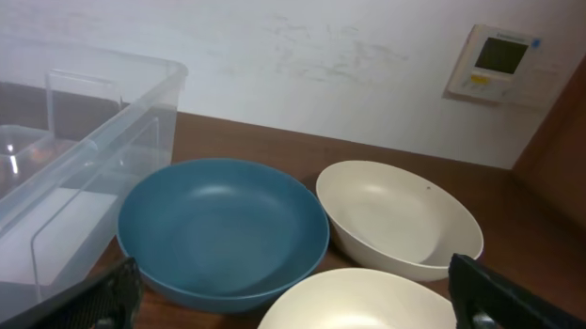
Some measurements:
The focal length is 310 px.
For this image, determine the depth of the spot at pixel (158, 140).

13.5 in

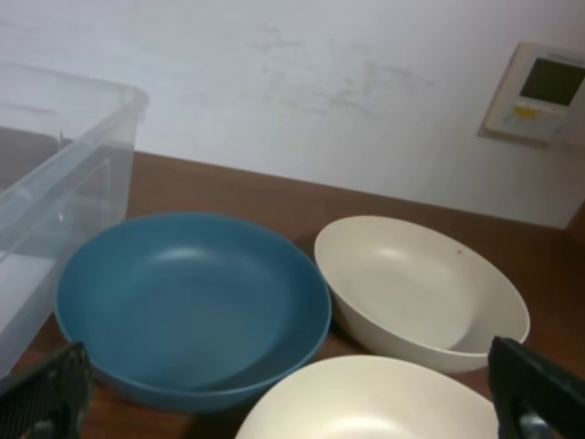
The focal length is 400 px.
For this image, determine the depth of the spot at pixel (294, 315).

13.3 in

